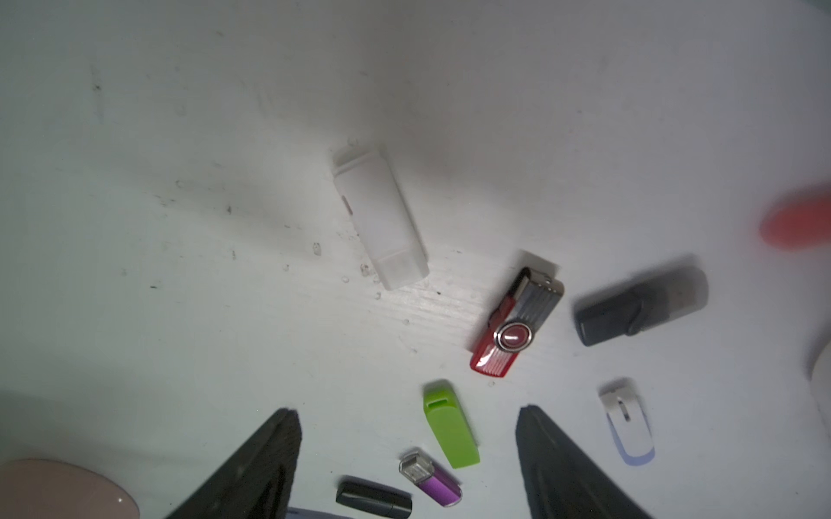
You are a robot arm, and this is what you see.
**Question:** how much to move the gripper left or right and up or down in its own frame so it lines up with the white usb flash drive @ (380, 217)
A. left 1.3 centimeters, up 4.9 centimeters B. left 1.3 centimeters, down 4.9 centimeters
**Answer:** A. left 1.3 centimeters, up 4.9 centimeters

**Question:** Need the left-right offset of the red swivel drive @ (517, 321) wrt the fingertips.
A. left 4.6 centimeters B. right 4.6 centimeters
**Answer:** B. right 4.6 centimeters

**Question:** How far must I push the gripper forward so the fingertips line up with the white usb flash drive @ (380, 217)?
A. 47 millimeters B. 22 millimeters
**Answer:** A. 47 millimeters

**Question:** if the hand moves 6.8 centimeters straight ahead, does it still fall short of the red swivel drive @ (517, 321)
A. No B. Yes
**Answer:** A. No

